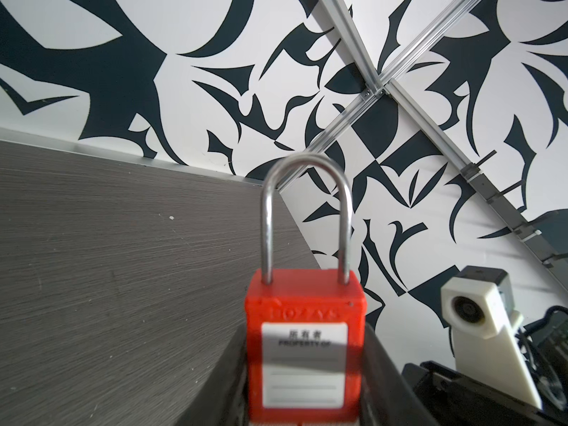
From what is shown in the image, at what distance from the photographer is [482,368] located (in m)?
0.172

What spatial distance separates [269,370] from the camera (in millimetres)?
79

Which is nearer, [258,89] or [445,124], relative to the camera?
[258,89]

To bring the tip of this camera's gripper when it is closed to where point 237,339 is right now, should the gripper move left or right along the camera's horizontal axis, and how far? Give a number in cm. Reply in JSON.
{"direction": "left", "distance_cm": 2.2}

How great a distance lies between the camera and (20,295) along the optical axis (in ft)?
0.831

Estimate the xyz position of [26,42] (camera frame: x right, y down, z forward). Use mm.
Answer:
(-296, -184, 292)

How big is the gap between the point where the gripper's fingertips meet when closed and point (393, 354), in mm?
695

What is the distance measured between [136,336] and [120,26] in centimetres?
36.4

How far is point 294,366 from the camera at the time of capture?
0.078 m

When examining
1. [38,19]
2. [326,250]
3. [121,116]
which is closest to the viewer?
[38,19]

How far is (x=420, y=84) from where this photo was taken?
0.609 m

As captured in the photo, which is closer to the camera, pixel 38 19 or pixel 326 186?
pixel 38 19

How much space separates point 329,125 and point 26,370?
28.83 inches

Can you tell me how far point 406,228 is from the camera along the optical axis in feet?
2.053

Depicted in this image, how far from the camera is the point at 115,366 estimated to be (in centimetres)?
27.0

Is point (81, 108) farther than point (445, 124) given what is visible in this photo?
No

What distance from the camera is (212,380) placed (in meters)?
0.069

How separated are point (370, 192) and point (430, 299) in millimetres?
301

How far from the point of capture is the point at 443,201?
576 millimetres

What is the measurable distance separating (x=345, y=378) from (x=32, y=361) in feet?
0.977

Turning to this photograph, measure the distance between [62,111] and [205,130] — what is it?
219 millimetres

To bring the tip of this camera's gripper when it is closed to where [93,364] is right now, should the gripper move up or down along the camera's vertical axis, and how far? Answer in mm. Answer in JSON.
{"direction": "down", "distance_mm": 93}

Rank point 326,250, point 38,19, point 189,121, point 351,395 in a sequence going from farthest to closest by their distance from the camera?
1. point 326,250
2. point 189,121
3. point 38,19
4. point 351,395

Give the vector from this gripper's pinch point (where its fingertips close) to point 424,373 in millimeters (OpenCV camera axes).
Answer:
(106, 73, 91)

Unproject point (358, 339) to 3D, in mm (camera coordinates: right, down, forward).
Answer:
(24, 37, 76)

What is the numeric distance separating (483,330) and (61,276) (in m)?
0.400

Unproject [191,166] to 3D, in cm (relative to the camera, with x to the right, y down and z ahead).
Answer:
(-21.7, -10.5, 57.9)
